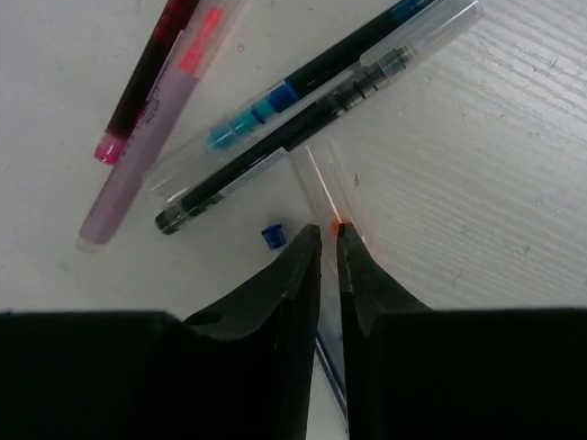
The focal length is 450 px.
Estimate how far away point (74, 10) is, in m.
0.167
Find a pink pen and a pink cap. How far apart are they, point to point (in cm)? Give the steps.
Pink pen: at (193, 53), depth ~ 15.9 cm
Pink cap: at (109, 150), depth ~ 16.7 cm
Gap in the image plane ~ 4.9 cm
Depth gap = 16.7 - 15.9 = 0.8 cm
Straight-line distance = sqrt(gap in the image plane**2 + depth gap**2) = sqrt(4.9**2 + 0.8**2) = 5.0 cm
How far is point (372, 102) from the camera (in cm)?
16.0
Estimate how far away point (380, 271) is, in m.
0.103
